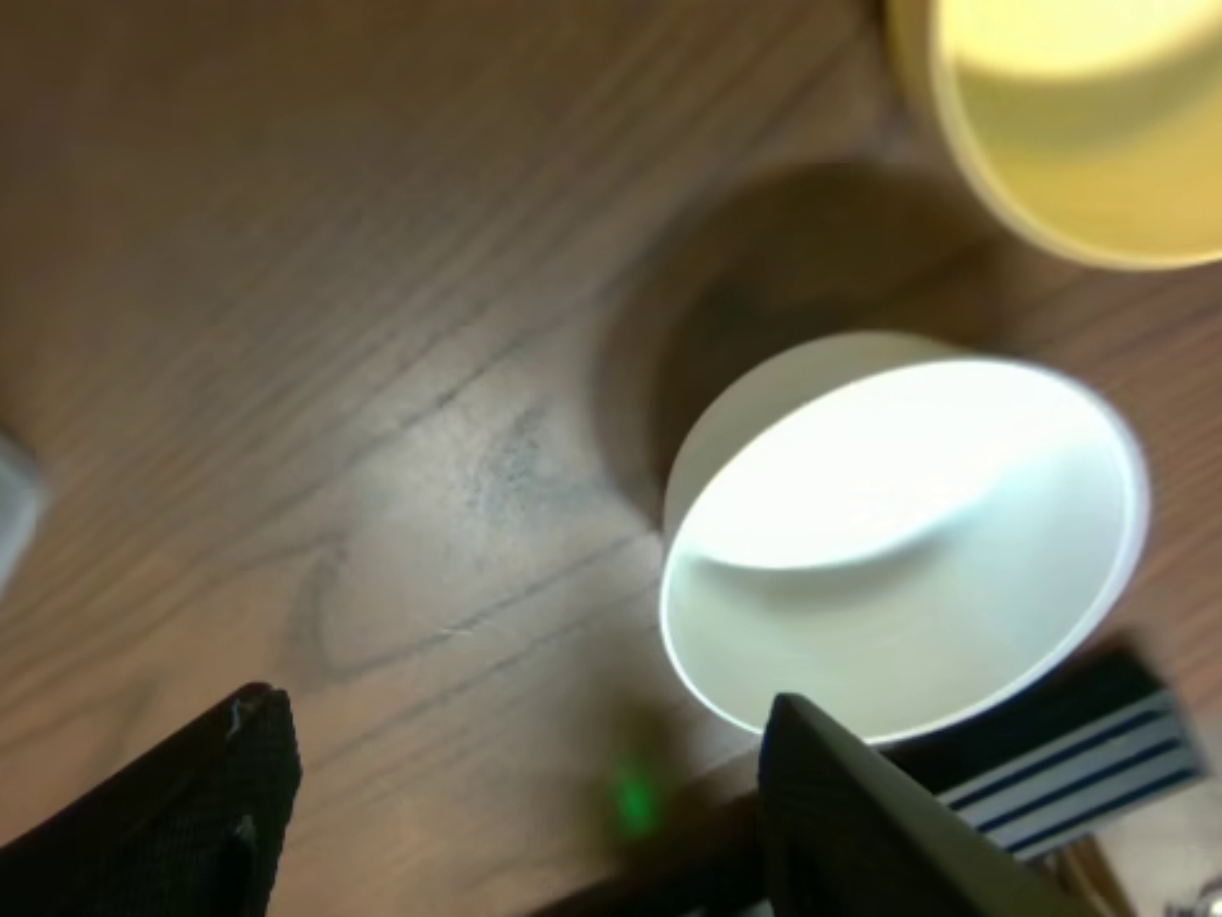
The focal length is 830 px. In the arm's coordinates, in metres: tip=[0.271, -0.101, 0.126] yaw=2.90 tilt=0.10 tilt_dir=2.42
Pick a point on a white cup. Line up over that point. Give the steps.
White cup: pixel (907, 487)
Spot straight below the gripper: (472, 346)
Gap right in the picture ≈ 0.129 m
Gap up in the picture ≈ -0.047 m
Picture right, in the arm's axes = (cos(yaw), sin(yaw)) = (cos(2.90), sin(2.90)) = (-0.971, 0.239)
Picture up, in the arm's axes = (-sin(yaw), cos(yaw)) = (-0.239, -0.971)
Move = gap right · picture right + gap up · picture up = 0.129 · (-0.971, 0.239) + (-0.047) · (-0.239, -0.971) = (-0.114, 0.076) m
Target = tip + move = (0.271, -0.101) + (-0.114, 0.076) = (0.157, -0.025) m
Distance to move = √((-0.114)² + 0.076²) = 0.137 m
Already lined up (within 0.02 m)? 0.137 ≥ 0.02, so no
